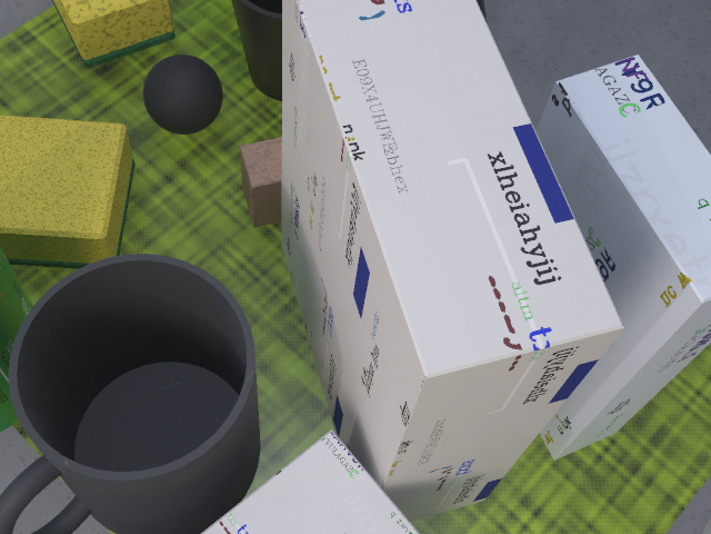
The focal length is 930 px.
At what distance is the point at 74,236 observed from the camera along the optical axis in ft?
1.47

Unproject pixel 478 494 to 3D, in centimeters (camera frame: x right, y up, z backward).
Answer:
(5.5, -10.2, -41.9)

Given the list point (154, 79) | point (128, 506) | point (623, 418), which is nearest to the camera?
point (128, 506)

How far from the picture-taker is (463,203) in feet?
0.90

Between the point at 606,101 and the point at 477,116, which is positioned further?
the point at 606,101

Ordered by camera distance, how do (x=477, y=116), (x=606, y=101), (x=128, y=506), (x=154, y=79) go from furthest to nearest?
(x=154, y=79)
(x=128, y=506)
(x=606, y=101)
(x=477, y=116)

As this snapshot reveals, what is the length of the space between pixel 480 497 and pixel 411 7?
23.0cm

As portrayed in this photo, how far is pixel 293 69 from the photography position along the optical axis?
33.9 cm

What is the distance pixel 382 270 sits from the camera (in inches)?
10.62

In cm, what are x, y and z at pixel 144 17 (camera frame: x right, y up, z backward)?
(-11.8, 14.0, -52.3)

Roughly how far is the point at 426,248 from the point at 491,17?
35.3cm

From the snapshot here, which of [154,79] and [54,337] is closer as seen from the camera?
[54,337]

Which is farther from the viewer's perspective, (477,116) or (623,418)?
(623,418)

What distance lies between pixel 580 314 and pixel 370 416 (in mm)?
110

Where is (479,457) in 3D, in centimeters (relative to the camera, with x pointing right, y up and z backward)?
(4.7, -7.2, -35.2)

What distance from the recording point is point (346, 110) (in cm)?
28.6

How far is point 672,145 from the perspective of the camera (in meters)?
0.32

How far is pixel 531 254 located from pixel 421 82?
2.63 inches

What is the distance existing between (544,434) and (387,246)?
0.717 ft

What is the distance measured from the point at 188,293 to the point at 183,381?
84 mm

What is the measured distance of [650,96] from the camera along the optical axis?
0.33 meters

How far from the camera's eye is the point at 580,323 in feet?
0.85

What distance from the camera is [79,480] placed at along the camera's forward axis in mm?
332
